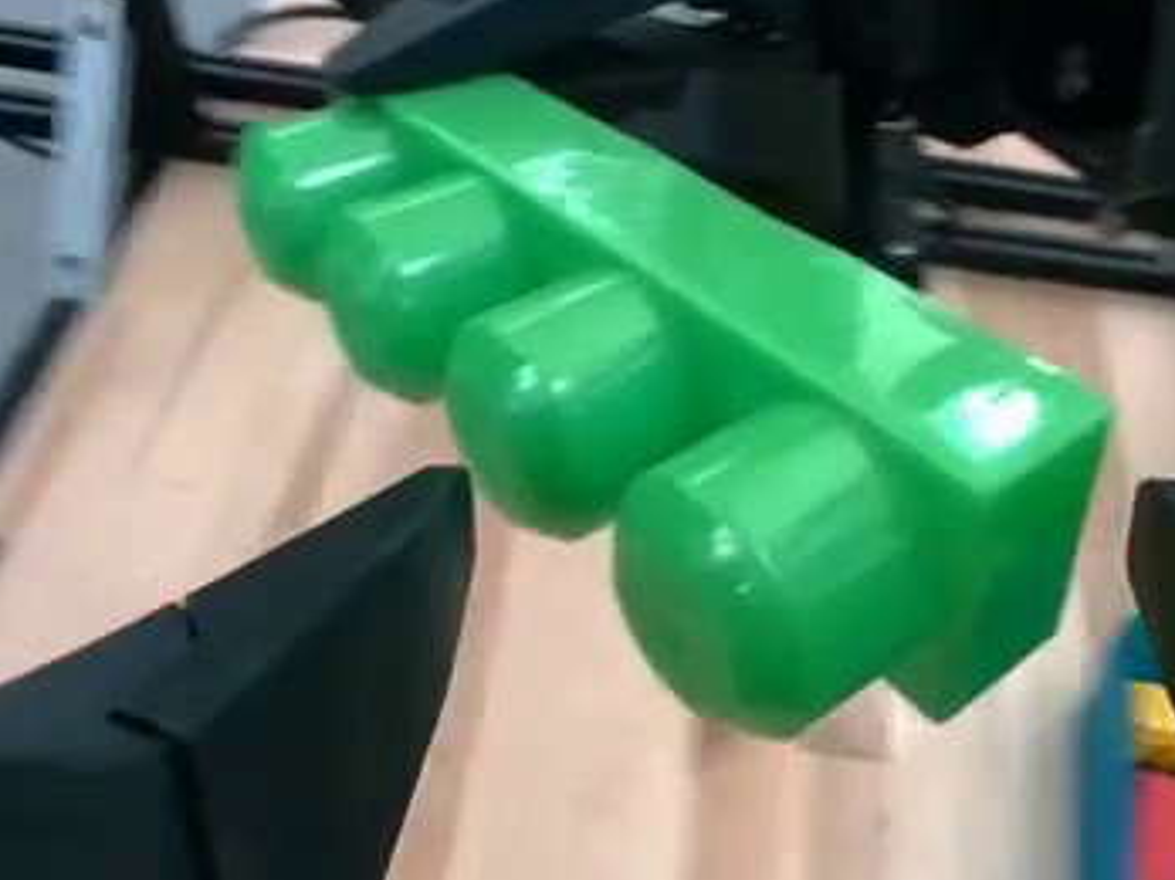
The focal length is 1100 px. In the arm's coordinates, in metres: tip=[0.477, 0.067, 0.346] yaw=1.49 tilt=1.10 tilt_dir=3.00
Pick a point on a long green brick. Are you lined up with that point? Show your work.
Long green brick: at (706, 387)
Going straight down, the gripper lands at: (809, 516)
Error right in the image ≈ -0.011 m
Error up in the image ≈ 0.011 m
Image right, in the arm's axes = (cos(yaw), sin(yaw)) = (cos(1.49), sin(1.49)) = (0.081, 0.997)
Image up, in the arm's axes = (-sin(yaw), cos(yaw)) = (-0.997, 0.081)
Move = error right × image right + error up × image up = -0.011 × (0.081, 0.997) + 0.011 × (-0.997, 0.081) = (-0.012, -0.010) m
Goal = tip + move = (0.477, 0.067) + (-0.012, -0.010) = (0.465, 0.057) m
Length of the move = √((-0.012)² + (-0.010)²) = 0.016 m
Lined up (within 0.02 m)? 0.016 < 0.02, so yes
